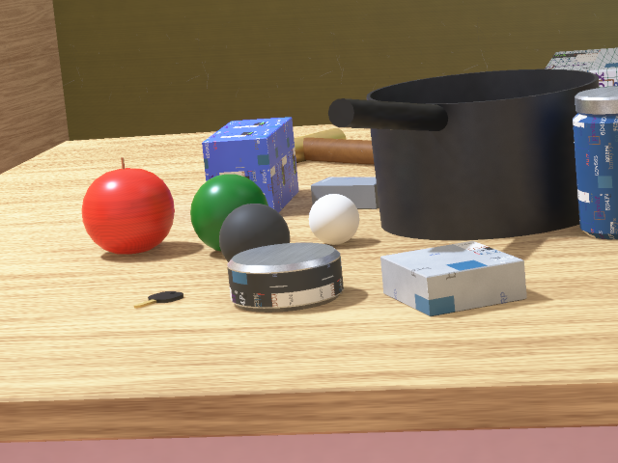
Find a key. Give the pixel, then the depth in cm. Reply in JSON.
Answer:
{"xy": [161, 298], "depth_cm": 147.3}

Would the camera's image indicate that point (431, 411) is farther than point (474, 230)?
No

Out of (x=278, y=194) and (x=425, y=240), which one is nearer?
(x=425, y=240)

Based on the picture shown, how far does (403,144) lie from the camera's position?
1.603 metres

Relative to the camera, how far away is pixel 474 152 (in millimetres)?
1572

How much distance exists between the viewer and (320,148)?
6.694ft

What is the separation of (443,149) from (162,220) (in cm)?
25.1

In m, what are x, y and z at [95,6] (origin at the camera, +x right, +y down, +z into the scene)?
(-0.559, -0.589, 5.027)

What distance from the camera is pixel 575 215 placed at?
1.607m

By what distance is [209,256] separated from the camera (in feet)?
5.340

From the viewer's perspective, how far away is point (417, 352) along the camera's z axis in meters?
1.259

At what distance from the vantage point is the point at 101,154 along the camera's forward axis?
7.420 feet

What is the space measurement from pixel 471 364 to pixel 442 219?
38.8 centimetres

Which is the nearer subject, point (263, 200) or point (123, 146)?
point (263, 200)

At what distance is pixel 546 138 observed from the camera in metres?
1.578

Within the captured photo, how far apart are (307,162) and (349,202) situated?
45.6 centimetres

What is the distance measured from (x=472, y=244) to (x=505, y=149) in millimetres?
161

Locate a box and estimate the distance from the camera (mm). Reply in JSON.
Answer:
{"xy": [256, 156], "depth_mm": 1761}

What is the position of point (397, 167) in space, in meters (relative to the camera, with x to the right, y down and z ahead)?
(0.074, -0.054, 1.616)
